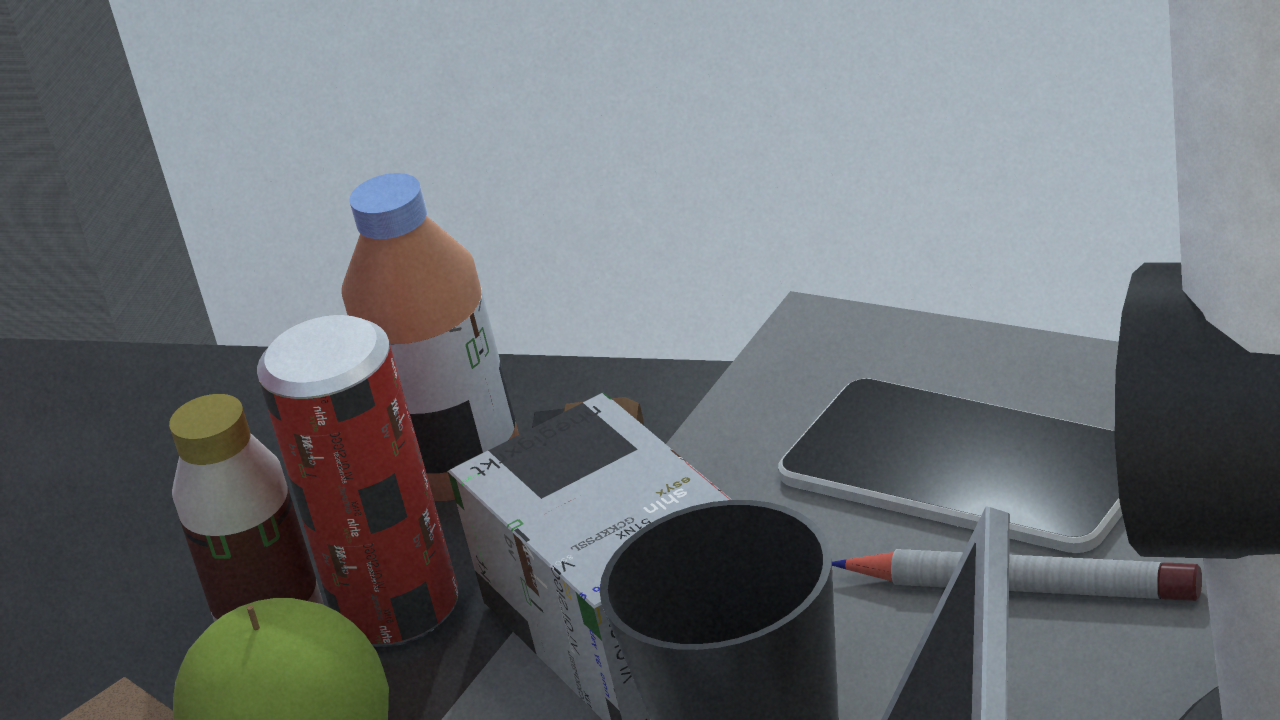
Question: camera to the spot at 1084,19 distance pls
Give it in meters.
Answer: 3.41 m

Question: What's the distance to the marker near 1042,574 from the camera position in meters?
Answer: 1.32 m

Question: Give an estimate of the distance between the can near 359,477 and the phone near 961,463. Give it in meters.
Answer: 0.25 m

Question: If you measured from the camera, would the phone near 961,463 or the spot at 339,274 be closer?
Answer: The phone near 961,463

